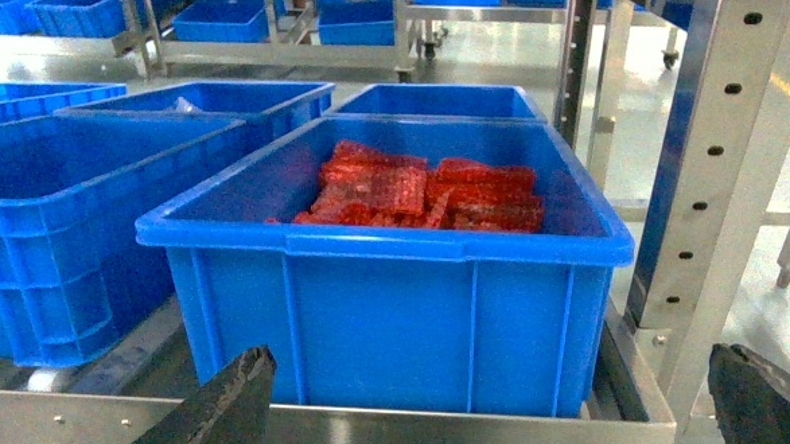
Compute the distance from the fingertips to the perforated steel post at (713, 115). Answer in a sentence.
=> The gap between the jaw tips and the perforated steel post at (713, 115) is about 0.404 m.
